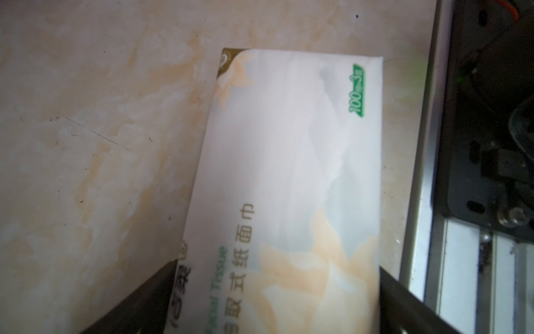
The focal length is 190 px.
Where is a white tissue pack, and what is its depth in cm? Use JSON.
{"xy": [277, 269], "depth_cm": 7.1}
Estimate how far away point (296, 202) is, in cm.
7.7
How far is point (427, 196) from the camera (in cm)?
13.3
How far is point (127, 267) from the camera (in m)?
0.129
